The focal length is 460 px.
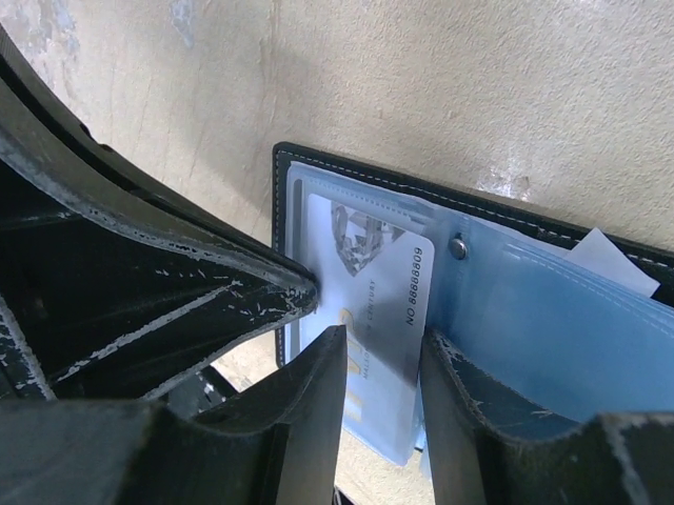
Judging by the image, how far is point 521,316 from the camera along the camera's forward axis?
0.380ft

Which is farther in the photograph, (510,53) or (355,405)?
(355,405)

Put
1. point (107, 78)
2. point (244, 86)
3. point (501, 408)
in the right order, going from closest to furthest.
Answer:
point (501, 408) → point (244, 86) → point (107, 78)

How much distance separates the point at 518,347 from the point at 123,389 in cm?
11.0

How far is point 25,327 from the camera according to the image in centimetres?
10.7

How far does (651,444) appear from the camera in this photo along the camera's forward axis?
2.9cm

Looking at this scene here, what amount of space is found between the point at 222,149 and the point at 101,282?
0.312ft

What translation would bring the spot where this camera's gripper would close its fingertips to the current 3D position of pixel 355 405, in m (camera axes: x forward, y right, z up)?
(0.035, -0.007, -0.033)

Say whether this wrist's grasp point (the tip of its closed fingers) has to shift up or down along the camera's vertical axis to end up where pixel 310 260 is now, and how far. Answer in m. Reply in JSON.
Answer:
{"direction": "up", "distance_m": 0.025}

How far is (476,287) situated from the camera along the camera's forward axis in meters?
0.127

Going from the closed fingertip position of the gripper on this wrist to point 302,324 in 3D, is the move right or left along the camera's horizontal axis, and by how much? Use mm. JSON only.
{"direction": "left", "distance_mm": 28}

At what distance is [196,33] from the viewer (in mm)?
183

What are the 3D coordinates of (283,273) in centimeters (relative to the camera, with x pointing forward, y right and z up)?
(14.8, -1.6, -0.7)

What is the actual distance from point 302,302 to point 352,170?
0.048 metres

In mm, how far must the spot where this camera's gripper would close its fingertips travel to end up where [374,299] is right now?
14

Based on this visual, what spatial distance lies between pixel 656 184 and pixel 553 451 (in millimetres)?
83

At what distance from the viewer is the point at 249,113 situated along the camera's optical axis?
0.583 feet

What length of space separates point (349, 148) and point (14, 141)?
0.296 ft

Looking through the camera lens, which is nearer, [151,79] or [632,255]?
[632,255]

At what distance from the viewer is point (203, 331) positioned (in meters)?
0.144

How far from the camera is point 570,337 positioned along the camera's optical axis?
0.106 m

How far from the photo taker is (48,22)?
265mm

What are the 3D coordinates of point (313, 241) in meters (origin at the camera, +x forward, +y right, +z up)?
(0.163, -0.008, 0.004)

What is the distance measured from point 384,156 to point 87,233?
82mm

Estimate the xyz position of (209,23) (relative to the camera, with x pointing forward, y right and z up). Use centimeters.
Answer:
(17.6, -4.7, 8.5)

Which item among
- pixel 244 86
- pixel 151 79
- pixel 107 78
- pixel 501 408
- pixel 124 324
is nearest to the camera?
pixel 501 408

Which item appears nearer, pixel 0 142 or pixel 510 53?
pixel 0 142
